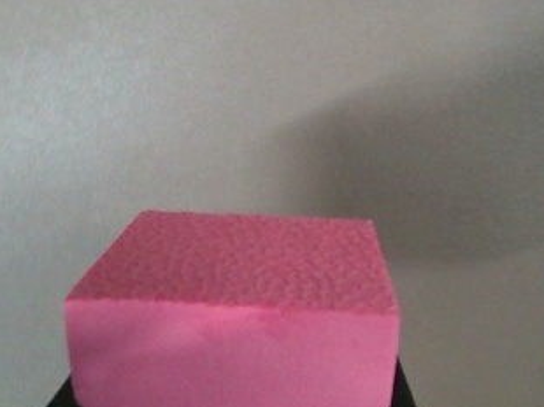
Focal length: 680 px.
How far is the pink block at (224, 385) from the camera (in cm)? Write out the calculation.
True size ≈ 5.8 cm
Opposite edges: (74, 385), (390, 385)
Size in pixels = 390 - 74 = 316 px
Depth = focal length · true size / size in pixels = 680 · 5.8 / 316 = 12.5 cm
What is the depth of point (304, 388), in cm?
12.3
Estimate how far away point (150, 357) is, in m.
0.12
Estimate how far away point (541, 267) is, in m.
0.26
